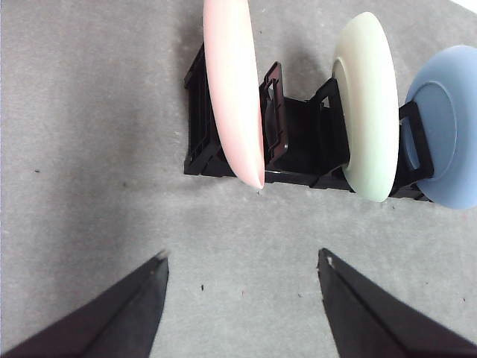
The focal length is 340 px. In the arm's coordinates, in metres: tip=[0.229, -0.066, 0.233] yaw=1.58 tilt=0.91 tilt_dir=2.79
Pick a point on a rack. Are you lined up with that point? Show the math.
Rack: pixel (299, 142)
Spot straight below the gripper: (143, 314)
Offset right in the image ≈ 0.164 m
Offset up in the image ≈ 0.211 m
Image right, in the arm's axes = (cos(yaw), sin(yaw)) = (cos(1.58), sin(1.58)) = (-0.009, 1.000)
Image up, in the arm's axes = (-sin(yaw), cos(yaw)) = (-1.000, -0.009)
Move = offset right × image right + offset up × image up = 0.164 × (-0.009, 1.000) + 0.211 × (-1.000, -0.009) = (-0.212, 0.162) m
New position = tip + move = (0.229, -0.066) + (-0.212, 0.162) = (0.017, 0.096) m
Distance to move = √((-0.212)² + 0.162²) = 0.267 m
Lined up (within 0.02 m)? 0.267 ≥ 0.02, so no
